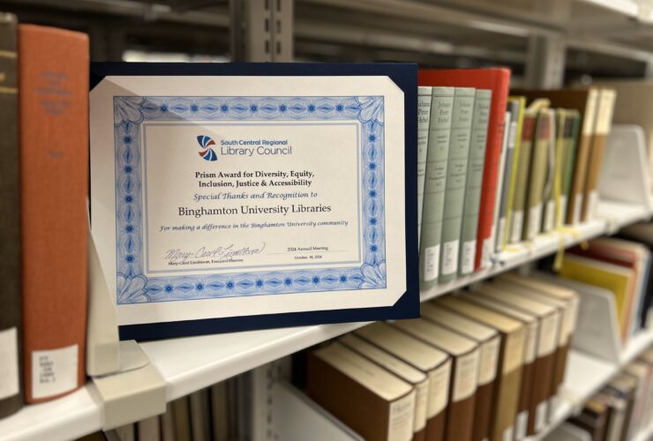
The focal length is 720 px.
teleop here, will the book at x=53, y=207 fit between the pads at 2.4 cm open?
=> No.
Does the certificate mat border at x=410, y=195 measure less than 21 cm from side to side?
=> No.
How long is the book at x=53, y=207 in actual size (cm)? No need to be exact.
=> 26
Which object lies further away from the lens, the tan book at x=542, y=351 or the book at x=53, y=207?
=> tan book
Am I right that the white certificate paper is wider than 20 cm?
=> Yes.
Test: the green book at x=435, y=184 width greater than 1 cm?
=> Yes.
